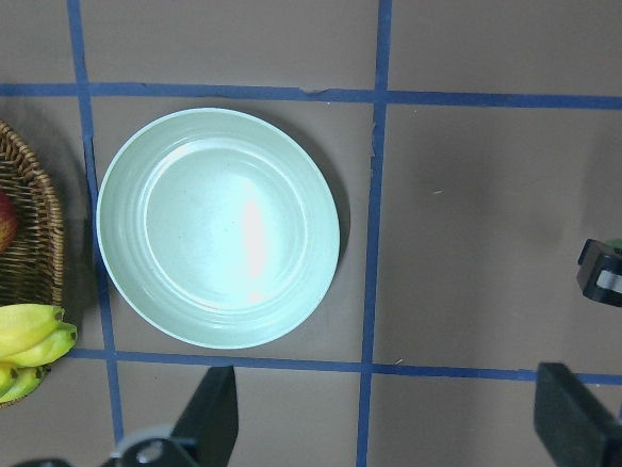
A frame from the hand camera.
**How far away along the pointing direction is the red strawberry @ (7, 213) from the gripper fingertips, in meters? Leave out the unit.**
0.236

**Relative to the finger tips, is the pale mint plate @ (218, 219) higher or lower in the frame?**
higher

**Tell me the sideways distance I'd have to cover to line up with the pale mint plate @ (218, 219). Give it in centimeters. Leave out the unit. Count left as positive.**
+12.6

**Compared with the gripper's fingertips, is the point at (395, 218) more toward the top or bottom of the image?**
top

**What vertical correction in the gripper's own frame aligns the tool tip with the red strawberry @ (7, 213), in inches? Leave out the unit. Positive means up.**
+0.8

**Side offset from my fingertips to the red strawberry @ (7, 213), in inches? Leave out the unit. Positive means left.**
+11.3

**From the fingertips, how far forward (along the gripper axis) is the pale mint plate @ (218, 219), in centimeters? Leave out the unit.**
26.0

